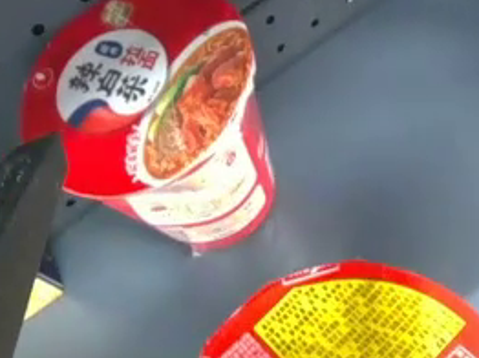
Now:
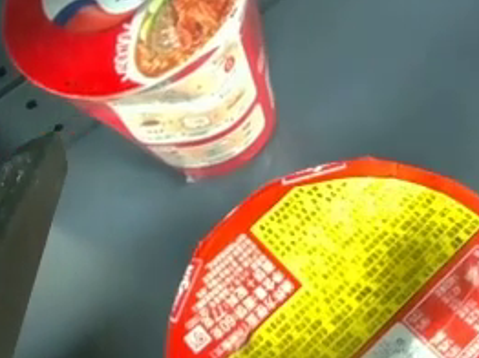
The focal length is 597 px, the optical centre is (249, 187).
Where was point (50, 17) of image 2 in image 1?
[64, 117]
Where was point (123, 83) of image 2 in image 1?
[134, 183]
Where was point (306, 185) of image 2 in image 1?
[303, 286]
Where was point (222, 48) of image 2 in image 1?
[224, 147]
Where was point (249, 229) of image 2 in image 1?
[253, 328]
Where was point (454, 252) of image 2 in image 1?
[438, 352]
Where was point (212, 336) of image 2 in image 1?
out of view
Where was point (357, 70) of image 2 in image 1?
[352, 143]
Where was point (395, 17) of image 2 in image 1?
[387, 91]
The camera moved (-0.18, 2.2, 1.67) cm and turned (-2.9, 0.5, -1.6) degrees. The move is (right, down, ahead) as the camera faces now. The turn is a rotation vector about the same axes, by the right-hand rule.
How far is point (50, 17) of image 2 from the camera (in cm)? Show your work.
In image 1: (64, 117)
Lens distortion: small
With the camera's turn undone = (64, 117) rotated by (2.9, -0.5, 1.6) degrees = (59, 81)
Disparity in y = 81 - 17 = 64 px
Pixels from centre = 81 - 187 = -106 px
Depth = (focal length * move down - pixels from centre * move ahead) / disparity = (597 * 2.2 - (-106) * 1.67) / 64 = (1313.4 - (-177.02)) / 64 = 1490.42 / 64 = 23.3 cm
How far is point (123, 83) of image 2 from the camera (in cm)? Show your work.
In image 1: (134, 183)
Lens distortion: small
With the camera's turn undone = (134, 183) rotated by (2.9, -0.5, 1.6) degrees = (129, 149)
Disparity in y = 149 - 83 = 66 px
Pixels from centre = 149 - 187 = -38 px
Depth = (focal length * move down - pixels from centre * move ahead) / disparity = (597 * 2.2 - (-38) * 1.67) / 66 = (1313.4 - (-63.46)) / 66 = 1376.86 / 66 = 20.9 cm
